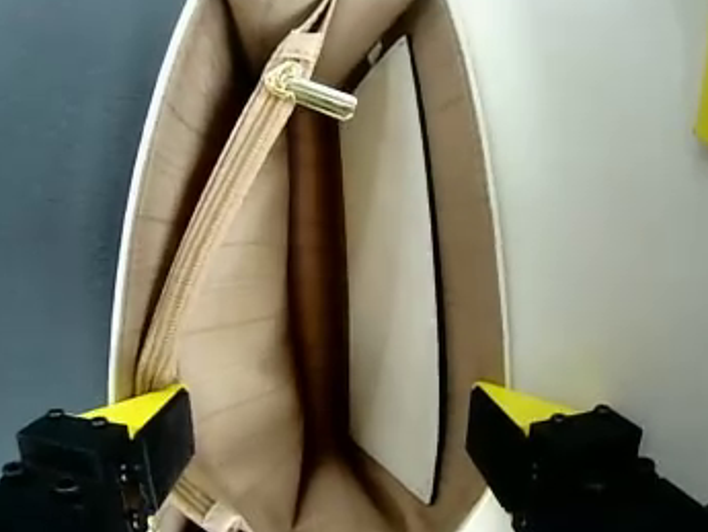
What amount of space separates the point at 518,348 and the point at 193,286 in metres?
0.084

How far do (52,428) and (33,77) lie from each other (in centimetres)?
15.2

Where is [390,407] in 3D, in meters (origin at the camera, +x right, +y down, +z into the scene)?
(0.014, 0.052, 0.153)

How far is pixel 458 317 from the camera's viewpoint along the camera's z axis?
0.418ft

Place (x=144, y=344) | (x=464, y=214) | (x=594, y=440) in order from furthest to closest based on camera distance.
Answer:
(x=464, y=214) > (x=144, y=344) > (x=594, y=440)

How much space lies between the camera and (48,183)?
0.144 meters

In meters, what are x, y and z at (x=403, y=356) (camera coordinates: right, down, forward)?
(0.017, 0.031, 0.148)

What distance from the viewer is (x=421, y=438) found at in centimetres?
13.5

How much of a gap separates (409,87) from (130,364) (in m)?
0.123

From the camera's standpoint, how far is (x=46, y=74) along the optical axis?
0.138 m

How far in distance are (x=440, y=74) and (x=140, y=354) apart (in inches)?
4.75

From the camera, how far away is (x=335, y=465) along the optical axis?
0.162 metres

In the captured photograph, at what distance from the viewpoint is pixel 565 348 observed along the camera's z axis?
98mm

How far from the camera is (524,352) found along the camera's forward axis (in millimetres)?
109

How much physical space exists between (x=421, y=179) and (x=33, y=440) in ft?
0.421

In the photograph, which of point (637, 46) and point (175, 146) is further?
point (175, 146)

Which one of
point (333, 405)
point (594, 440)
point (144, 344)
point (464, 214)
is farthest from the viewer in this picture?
point (333, 405)

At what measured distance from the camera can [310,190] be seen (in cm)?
18.9

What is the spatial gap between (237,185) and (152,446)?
6.2 cm

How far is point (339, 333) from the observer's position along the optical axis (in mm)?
185

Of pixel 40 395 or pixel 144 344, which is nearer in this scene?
pixel 144 344

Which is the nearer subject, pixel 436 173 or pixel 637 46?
pixel 637 46

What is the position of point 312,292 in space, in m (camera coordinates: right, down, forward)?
(-0.018, 0.012, 0.188)
